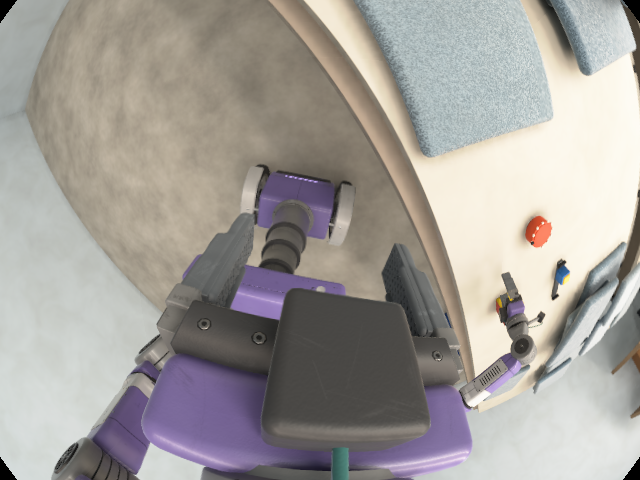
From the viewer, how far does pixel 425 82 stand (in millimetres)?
329

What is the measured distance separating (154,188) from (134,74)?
34.75 inches

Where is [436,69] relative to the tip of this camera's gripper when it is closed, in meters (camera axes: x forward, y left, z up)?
(0.153, -0.214, 0.319)

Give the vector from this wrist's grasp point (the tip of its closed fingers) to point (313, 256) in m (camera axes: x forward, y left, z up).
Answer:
(1.487, 0.048, -0.113)

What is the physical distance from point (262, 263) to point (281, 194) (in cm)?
44.8

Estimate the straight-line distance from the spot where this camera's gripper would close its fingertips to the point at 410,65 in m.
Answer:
0.39

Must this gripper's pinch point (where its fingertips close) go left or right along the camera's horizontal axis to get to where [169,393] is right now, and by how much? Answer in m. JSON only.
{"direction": "left", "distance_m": 0.039}

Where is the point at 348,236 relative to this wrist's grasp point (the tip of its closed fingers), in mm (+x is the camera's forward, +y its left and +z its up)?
(1388, -188, 27)

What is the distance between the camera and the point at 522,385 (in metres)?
1.35

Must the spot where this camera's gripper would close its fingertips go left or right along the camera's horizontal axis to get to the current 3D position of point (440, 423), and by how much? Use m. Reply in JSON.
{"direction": "right", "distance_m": 0.033}

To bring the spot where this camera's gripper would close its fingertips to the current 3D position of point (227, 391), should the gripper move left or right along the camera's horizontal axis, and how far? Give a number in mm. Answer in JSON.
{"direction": "left", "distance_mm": 25}

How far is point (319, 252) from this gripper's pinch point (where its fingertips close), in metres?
1.47

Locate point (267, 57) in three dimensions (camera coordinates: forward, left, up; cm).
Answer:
(97.3, 28.6, 99.3)

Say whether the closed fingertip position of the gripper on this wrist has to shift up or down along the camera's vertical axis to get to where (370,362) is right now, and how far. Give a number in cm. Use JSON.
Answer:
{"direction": "down", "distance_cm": 2.0}

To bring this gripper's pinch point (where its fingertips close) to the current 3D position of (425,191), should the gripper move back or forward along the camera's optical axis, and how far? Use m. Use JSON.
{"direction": "forward", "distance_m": 0.331}

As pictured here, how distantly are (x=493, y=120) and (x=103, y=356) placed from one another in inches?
114.59

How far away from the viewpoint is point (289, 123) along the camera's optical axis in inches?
46.43

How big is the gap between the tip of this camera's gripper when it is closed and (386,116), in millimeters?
387

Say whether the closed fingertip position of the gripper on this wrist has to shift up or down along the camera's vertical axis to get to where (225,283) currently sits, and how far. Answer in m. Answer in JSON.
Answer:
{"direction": "down", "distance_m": 0.017}

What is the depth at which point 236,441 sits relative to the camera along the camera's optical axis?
1.42 inches
